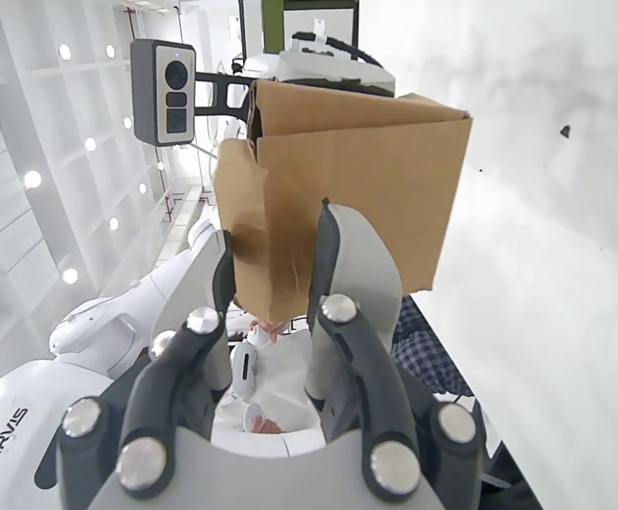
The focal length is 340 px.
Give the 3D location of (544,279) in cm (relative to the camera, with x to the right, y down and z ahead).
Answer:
(17.3, 1.8, 24.9)

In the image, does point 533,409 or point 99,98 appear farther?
point 99,98

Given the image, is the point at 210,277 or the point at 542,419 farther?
the point at 542,419

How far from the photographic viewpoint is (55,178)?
3851mm

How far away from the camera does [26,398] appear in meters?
0.351

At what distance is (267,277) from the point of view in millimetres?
135

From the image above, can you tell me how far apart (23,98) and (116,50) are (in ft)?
7.095

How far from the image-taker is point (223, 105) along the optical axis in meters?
0.264

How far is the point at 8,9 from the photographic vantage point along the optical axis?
3.003 meters

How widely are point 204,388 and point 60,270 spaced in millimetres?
5287

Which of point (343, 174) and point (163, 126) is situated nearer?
point (343, 174)

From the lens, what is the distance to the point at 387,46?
44.5 centimetres

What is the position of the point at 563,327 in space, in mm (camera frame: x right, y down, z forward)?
(178, 50, 238)

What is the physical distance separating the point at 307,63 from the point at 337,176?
6.8 centimetres

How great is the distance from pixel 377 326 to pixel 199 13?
620.6cm

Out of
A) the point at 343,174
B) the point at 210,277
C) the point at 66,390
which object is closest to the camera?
the point at 210,277

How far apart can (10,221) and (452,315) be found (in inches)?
184.69

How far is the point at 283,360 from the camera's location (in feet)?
3.378

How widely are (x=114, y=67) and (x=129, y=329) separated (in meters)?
6.046

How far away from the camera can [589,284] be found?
21.2 centimetres

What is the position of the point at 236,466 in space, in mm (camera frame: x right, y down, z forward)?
(-13, 37, 58)

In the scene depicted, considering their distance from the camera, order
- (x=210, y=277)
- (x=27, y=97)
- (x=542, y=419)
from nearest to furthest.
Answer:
(x=210, y=277) → (x=542, y=419) → (x=27, y=97)

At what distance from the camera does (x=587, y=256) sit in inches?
8.29
